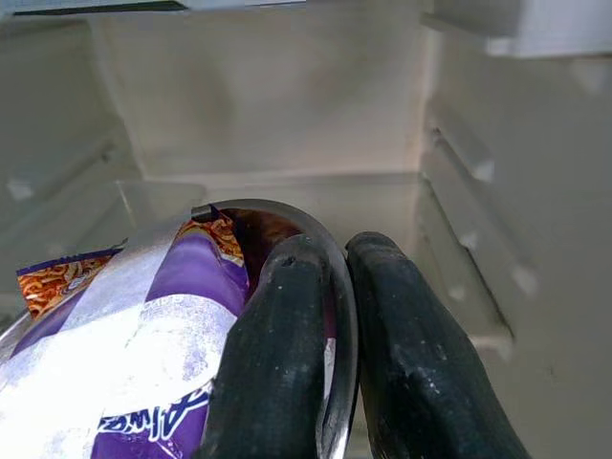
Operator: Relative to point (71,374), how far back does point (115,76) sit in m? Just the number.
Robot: 0.321
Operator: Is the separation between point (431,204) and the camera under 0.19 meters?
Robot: No.
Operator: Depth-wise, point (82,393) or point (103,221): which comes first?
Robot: point (82,393)
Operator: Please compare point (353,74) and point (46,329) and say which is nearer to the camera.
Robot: point (46,329)
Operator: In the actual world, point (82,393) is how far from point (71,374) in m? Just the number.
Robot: 0.007
